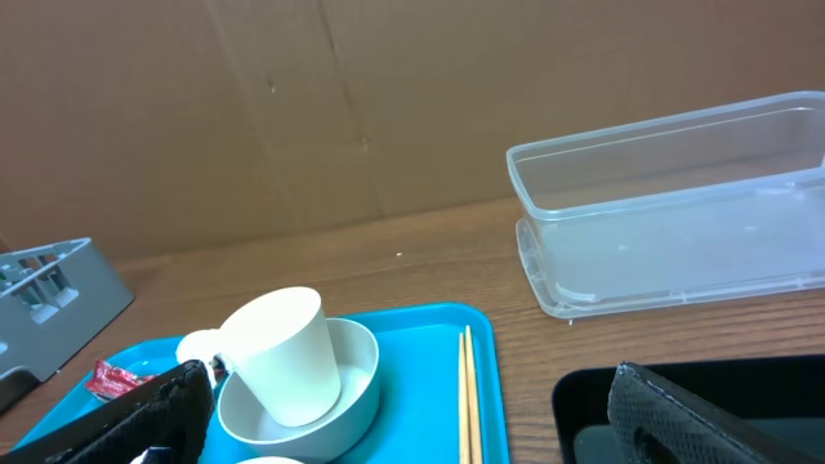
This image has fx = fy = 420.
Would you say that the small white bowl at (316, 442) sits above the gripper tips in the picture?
No.
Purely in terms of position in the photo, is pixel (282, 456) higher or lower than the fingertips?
In the photo, pixel (282, 456) appears lower than the fingertips.
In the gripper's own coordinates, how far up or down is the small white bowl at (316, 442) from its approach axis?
Move 0.164 m down.
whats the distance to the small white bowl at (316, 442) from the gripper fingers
About 0.209 m straight-line.
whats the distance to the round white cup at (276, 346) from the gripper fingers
About 0.201 m straight-line.
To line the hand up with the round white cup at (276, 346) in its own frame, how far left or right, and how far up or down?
Shift 0.087 m left and 0.111 m down.
